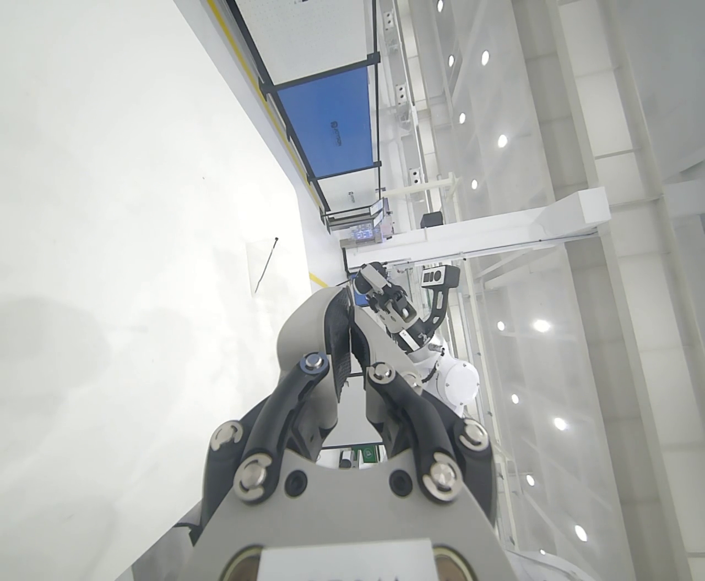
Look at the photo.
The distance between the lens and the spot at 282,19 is 1.528m.
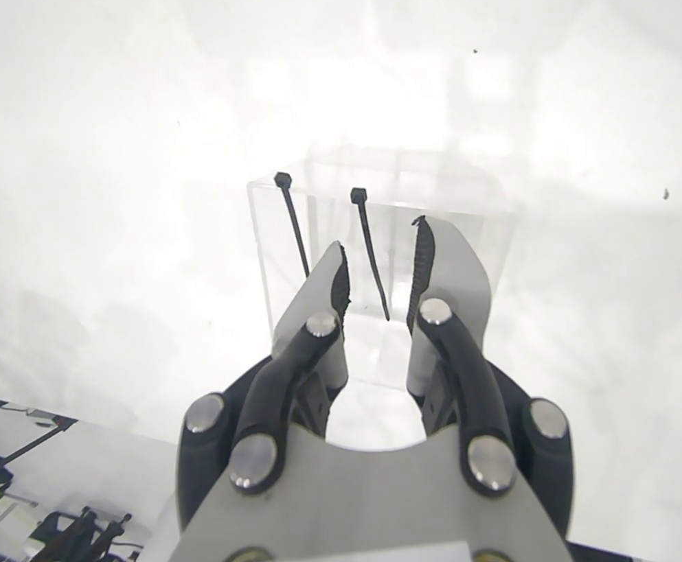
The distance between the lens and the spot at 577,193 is 0.110m.
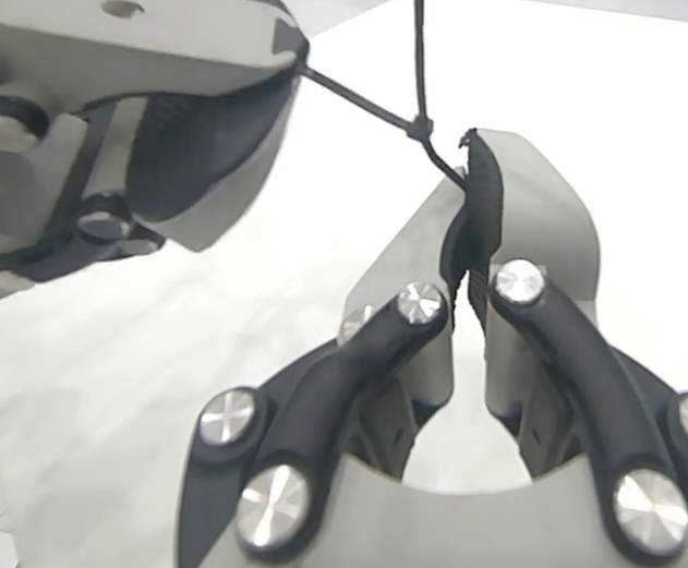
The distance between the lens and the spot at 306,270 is 0.334m.
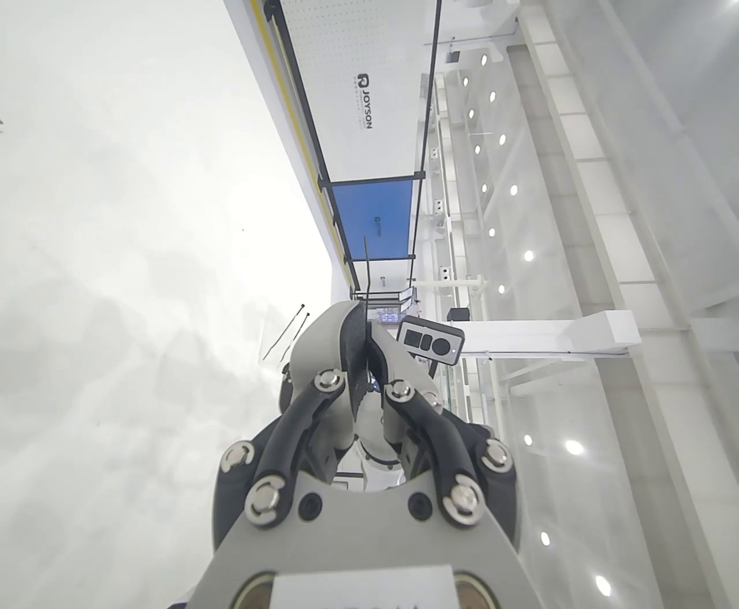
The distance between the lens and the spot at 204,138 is 0.257m.
